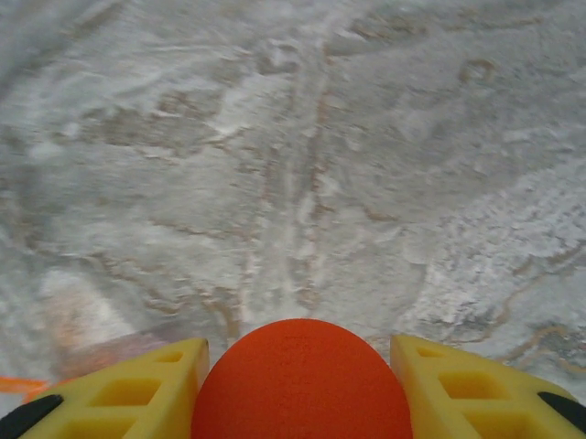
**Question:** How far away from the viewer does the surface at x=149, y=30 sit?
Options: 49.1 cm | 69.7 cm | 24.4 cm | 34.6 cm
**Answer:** 24.4 cm

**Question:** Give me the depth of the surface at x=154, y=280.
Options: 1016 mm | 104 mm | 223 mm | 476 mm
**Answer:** 223 mm

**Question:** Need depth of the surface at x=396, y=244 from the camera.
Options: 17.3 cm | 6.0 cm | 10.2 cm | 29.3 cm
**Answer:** 17.3 cm

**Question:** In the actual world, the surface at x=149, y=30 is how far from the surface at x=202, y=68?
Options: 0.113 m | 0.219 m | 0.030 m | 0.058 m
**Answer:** 0.058 m

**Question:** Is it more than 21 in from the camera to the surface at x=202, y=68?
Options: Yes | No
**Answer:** No

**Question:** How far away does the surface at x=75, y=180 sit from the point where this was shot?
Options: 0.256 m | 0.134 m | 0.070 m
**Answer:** 0.256 m

